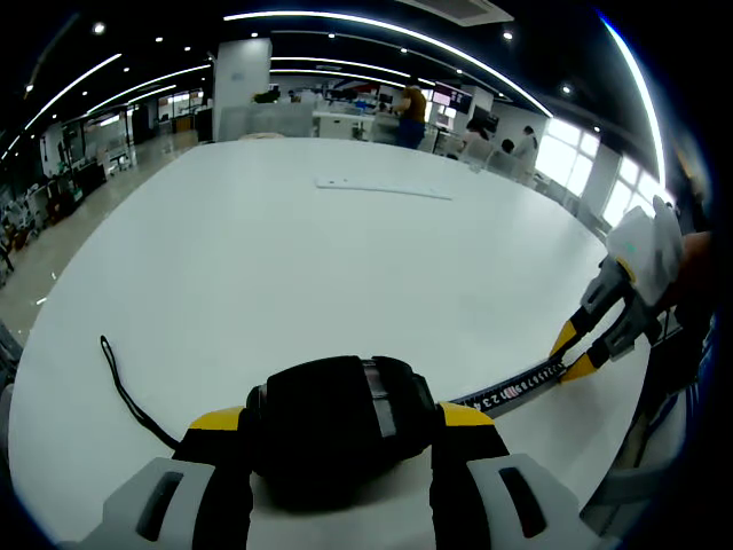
Depth-wise, of the spot at <205, 374> and the spot at <142, 303>, the nearer is the spot at <205, 374>.
The spot at <470, 103> is at a depth of 2647 millimetres.
Going straight from the spot at <519, 380> to the spot at <470, 103> covers 4305 millimetres.
The spot at <361, 248> has a depth from the camera of 287 millimetres.
